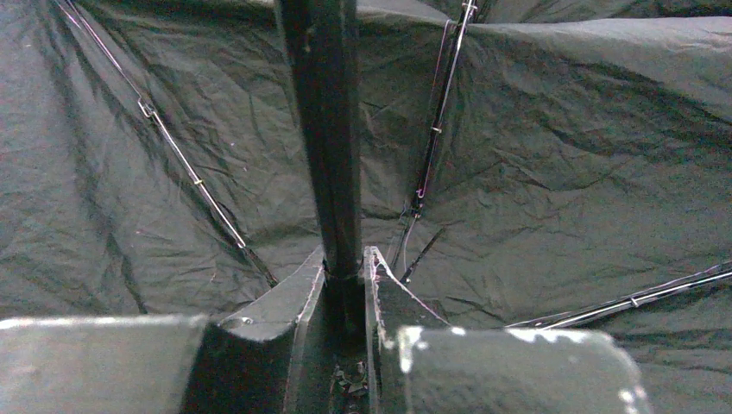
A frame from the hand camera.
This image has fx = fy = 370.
The real-world distance between the spot at <578, 169> and the spot at <655, 389> is approximately 198 millimeters.
The distance between the lens and the spot at <678, 196> is 339 millimeters.
Comparing the spot at <578, 169> and the spot at <299, 388>, the smaller distance from the camera belongs to the spot at <299, 388>.
